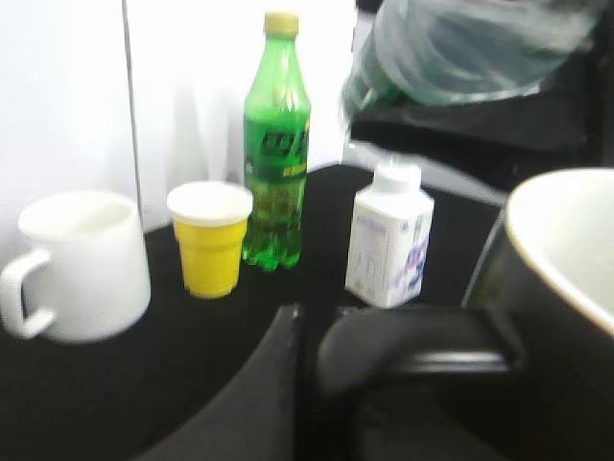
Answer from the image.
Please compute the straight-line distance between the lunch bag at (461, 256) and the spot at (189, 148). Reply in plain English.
I can't see the lunch bag here.

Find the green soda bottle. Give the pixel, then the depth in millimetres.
(276, 143), 406 millimetres

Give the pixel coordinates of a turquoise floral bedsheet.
I don't see the turquoise floral bedsheet anywhere in the frame.

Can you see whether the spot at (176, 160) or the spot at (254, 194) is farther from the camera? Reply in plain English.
The spot at (176, 160) is deeper.

